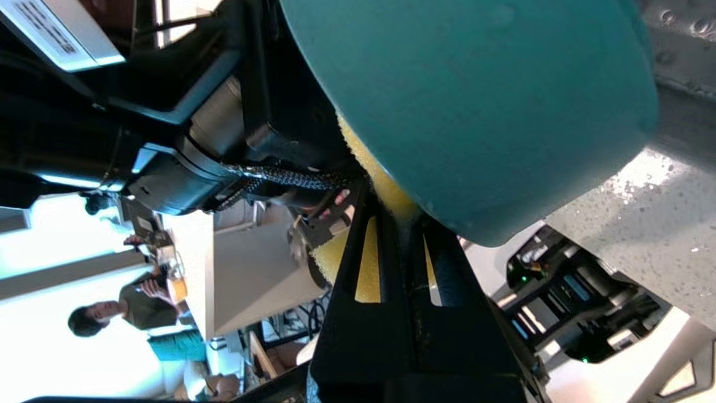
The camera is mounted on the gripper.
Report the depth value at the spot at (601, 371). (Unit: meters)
0.94 m

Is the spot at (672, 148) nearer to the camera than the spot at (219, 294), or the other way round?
The spot at (672, 148)

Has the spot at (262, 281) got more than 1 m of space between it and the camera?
Yes

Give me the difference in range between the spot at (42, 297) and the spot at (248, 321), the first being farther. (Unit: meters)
1.90 m

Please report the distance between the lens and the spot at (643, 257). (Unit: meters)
0.30 m

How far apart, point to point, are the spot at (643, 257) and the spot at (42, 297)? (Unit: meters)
4.63 m

